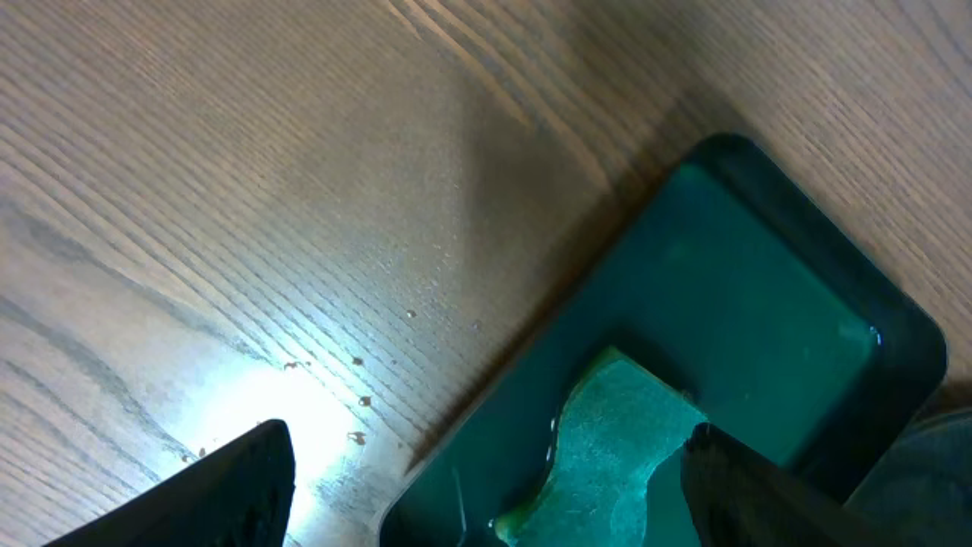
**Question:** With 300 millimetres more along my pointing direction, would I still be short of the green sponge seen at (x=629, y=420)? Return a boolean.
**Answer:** False

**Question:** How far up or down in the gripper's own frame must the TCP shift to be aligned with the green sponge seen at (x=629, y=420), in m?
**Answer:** 0.106 down

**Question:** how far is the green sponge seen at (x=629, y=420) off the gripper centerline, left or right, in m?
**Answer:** 0.072 to the right

